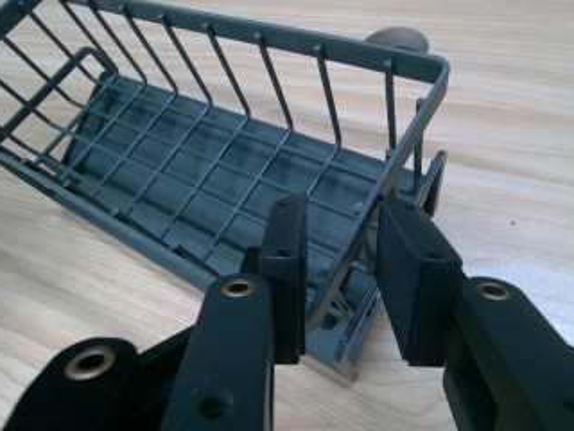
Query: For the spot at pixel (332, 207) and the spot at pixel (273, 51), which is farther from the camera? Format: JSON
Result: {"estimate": "spot at pixel (273, 51)"}
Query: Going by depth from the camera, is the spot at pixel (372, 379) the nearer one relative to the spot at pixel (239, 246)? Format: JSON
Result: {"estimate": true}
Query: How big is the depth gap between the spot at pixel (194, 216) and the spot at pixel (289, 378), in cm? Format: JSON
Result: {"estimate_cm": 3.6}
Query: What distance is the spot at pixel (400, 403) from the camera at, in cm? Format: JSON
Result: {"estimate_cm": 16.4}
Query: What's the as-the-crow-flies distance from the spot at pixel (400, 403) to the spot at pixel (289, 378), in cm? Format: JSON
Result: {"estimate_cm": 5.1}
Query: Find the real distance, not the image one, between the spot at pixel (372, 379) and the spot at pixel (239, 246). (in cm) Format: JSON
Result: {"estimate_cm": 9.0}
